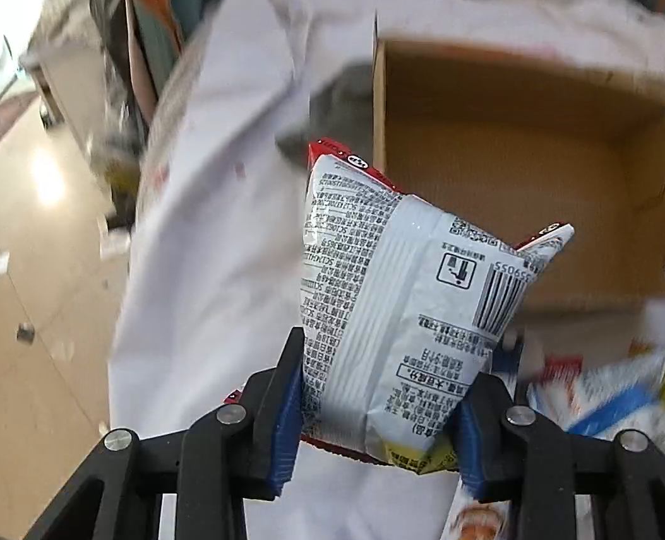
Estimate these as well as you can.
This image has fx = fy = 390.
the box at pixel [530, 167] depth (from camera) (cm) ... 33.1
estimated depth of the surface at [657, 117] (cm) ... 25.5
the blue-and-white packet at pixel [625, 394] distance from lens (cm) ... 18.0
